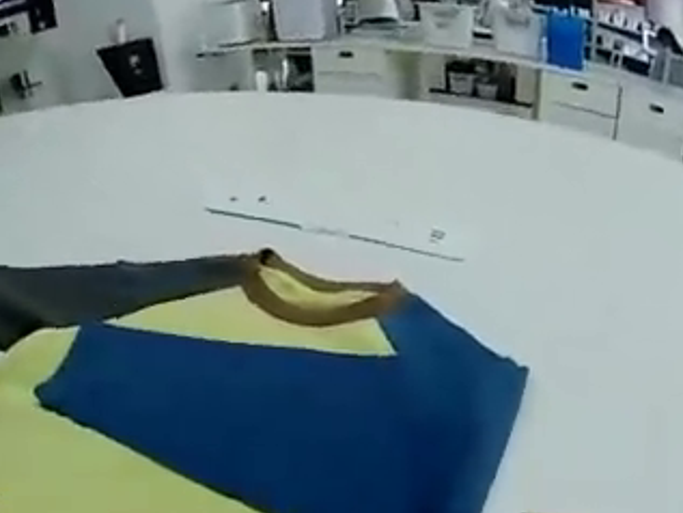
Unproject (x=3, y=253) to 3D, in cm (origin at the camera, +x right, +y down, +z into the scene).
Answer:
(-39.9, -1.4, 43.5)

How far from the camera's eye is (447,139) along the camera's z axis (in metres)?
0.728

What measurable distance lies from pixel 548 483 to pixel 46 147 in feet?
3.440

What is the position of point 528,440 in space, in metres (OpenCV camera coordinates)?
(0.119, 0.106, 0.245)

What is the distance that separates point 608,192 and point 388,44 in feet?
5.897

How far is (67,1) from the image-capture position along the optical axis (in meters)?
2.253

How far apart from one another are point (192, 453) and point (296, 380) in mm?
82

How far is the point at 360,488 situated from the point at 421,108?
2.708 ft

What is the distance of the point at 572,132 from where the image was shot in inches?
32.36

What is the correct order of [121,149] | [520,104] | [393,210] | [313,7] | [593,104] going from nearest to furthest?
[393,210] < [121,149] < [593,104] < [313,7] < [520,104]

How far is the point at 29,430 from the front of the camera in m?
0.229

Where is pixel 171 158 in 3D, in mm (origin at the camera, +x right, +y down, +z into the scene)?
(-262, -160, 672)

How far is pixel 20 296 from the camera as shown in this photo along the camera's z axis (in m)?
0.352

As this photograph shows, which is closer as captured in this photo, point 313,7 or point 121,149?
point 121,149

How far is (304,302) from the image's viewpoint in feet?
1.142

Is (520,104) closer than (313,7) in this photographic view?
No

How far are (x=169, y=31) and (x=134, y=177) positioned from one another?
2252mm

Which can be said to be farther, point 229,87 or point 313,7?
point 229,87

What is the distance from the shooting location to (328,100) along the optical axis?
96.9 centimetres

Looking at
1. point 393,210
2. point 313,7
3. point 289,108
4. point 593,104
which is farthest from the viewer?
point 313,7

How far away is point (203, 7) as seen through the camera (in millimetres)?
2554

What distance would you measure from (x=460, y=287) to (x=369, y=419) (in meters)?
0.164

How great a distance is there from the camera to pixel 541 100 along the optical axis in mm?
1933
